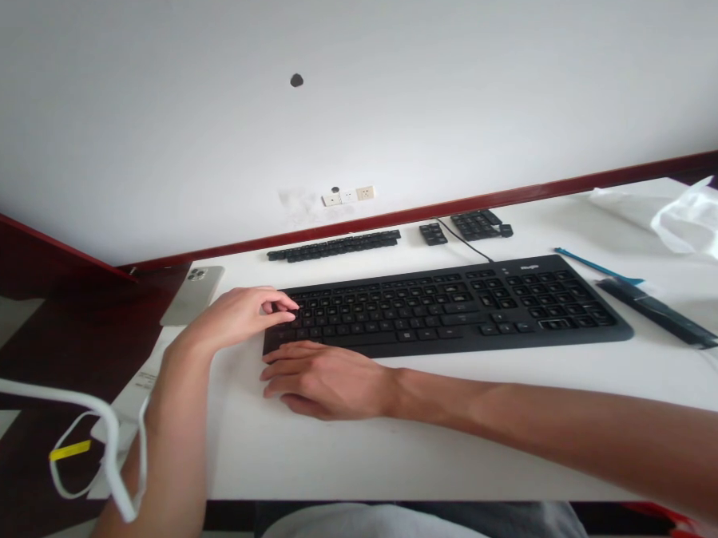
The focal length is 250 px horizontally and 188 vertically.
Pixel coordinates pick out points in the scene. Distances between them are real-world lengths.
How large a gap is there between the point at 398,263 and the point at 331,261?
11.6 cm

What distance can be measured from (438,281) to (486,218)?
0.640 ft

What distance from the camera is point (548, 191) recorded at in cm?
130.5

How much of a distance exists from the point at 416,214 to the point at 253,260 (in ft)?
3.526

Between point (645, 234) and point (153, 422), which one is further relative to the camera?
point (645, 234)

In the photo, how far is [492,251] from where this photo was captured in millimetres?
412

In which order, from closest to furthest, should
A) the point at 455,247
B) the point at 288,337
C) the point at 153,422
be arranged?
the point at 153,422
the point at 288,337
the point at 455,247

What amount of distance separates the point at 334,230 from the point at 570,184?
1.133m

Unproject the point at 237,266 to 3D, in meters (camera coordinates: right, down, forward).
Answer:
(-0.248, -0.008, 0.472)

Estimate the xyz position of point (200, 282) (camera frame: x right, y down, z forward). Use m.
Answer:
(-0.317, 0.036, 0.455)

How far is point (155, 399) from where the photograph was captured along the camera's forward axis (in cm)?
22.4

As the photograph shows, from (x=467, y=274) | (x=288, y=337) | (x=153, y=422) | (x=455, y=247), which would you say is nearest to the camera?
(x=153, y=422)

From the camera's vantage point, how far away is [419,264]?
404 millimetres

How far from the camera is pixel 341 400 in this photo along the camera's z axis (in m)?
0.253

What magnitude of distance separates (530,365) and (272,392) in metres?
0.276

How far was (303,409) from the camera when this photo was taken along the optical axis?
10.76 inches

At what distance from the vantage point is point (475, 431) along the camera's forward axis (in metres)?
0.237

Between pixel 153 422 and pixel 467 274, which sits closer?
pixel 153 422

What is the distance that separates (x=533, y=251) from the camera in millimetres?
405

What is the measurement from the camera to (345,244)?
46.4 centimetres

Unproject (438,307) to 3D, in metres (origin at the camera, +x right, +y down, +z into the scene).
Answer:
(0.100, 0.065, 0.344)

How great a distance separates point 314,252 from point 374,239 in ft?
0.384

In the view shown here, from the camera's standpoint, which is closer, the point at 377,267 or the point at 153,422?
the point at 153,422
